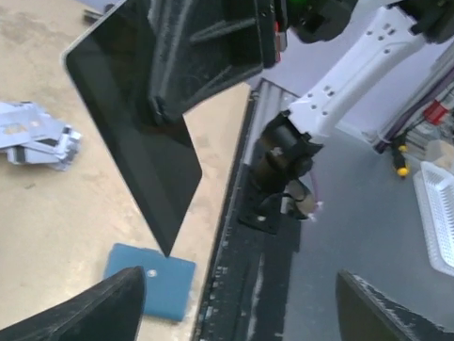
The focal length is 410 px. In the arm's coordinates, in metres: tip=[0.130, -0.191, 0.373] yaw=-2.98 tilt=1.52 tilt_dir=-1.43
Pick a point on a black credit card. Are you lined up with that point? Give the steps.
Black credit card: pixel (108, 59)
Spot straight below the gripper: below the image
Offset right in the image ≈ -0.061 m
Offset up in the image ≈ 0.039 m
Image right, in the arm's axes = (cos(yaw), sin(yaw)) = (cos(-2.98), sin(-2.98)) = (-0.987, -0.161)
Image up, in the arm's axes = (-sin(yaw), cos(yaw)) = (0.161, -0.987)
Move = offset right × image right + offset up × image up = -0.061 × (-0.987, -0.161) + 0.039 × (0.161, -0.987) = (0.066, -0.029) m
Goal = tip + move = (0.130, -0.191) + (0.066, -0.029) = (0.196, -0.220) m
Distance to move = √(0.066² + (-0.029)²) = 0.072 m
Lined up (within 0.02 m)? 0.072 ≥ 0.02, so no
